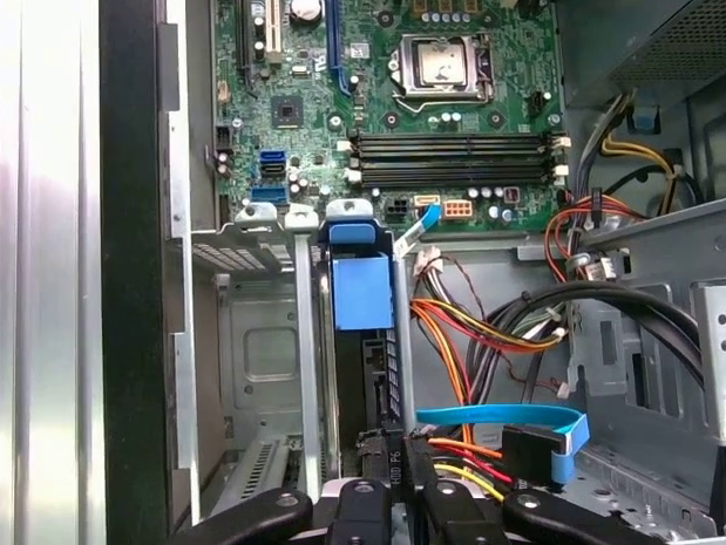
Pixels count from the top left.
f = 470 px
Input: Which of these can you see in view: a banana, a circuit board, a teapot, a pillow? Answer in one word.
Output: Circuit-board
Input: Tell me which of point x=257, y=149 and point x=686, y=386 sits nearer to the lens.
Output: Point x=686, y=386
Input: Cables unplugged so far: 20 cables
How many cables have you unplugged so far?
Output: I have unplugged 20 cables so far.
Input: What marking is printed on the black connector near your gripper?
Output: It is marked with the white letters "HDD P6".
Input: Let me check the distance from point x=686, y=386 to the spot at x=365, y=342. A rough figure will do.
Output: About 18 cm
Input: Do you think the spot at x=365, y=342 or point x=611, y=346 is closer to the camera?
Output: The spot at x=365, y=342
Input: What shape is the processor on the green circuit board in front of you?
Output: The processor is roughly square.
